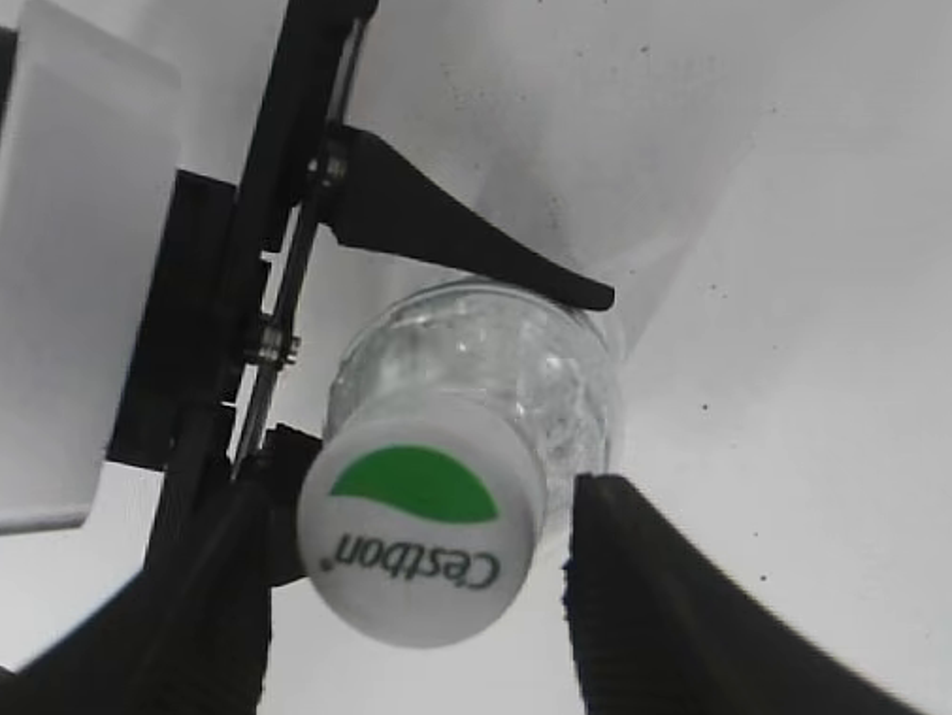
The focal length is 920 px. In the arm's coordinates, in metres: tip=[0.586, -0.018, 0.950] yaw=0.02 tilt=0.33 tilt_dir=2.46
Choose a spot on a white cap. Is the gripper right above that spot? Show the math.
White cap: at (423, 517)
Going straight down, the gripper lands at: (430, 533)
Gap right in the picture ≈ -0.001 m
Gap up in the picture ≈ 0.002 m
Picture right, in the arm's axes = (cos(yaw), sin(yaw)) = (cos(0.02), sin(0.02)) = (1.000, 0.020)
Picture up, in the arm's axes = (-sin(yaw), cos(yaw)) = (-0.020, 1.000)
Move = gap right × picture right + gap up × picture up = -0.001 × (1.000, 0.020) + 0.002 × (-0.020, 1.000) = (-0.001, 0.002) m
New position = tip + move = (0.586, -0.018) + (-0.001, 0.002) = (0.585, -0.016) m
Distance to move = √((-0.001)² + 0.002²) = 0.002 m
Lined up (within 0.02 m)? 0.002 < 0.02, so yes
